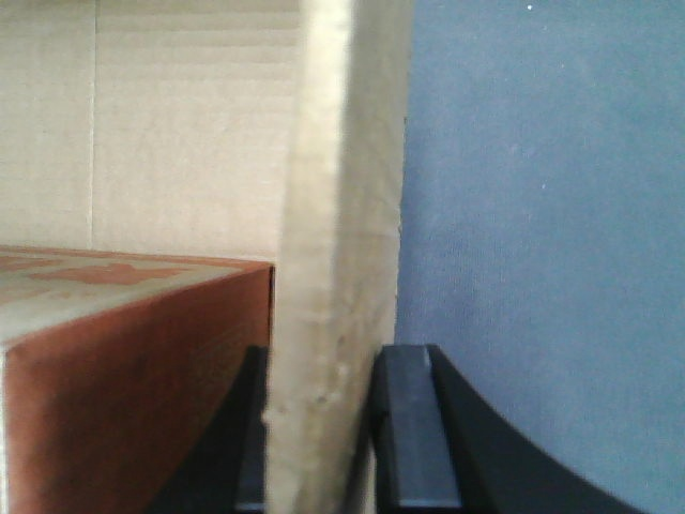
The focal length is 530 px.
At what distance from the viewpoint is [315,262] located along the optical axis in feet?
0.238

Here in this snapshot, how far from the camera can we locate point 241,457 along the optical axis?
0.252ft

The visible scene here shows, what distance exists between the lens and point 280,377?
0.072 meters

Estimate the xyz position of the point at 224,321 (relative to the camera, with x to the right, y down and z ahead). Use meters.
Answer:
(-0.041, 0.029, 0.185)

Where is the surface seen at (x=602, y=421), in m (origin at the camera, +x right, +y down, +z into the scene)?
(0.209, 0.148, 0.434)

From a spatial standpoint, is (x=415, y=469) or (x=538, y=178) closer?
(x=415, y=469)

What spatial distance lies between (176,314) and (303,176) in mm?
94

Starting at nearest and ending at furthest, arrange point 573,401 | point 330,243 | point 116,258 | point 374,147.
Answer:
point 330,243 < point 374,147 < point 116,258 < point 573,401

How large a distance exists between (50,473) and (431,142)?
1.613 feet

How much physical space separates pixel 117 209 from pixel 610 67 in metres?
0.546

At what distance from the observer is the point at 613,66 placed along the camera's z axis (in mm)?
592

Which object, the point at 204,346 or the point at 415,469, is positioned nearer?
the point at 415,469

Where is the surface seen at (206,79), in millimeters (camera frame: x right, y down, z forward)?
(-69, -80, 268)

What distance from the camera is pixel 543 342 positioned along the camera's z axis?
466mm

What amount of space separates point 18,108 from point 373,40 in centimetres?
27.3

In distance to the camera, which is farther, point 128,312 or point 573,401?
point 573,401

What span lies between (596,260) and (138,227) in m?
0.401

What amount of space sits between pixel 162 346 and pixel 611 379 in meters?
0.414

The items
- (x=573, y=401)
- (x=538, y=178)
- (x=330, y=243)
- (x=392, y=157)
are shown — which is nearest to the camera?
(x=330, y=243)

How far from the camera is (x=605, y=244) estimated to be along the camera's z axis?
497mm

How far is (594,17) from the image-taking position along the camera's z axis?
61.8cm

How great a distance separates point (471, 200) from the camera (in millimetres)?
532

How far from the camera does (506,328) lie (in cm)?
47.6
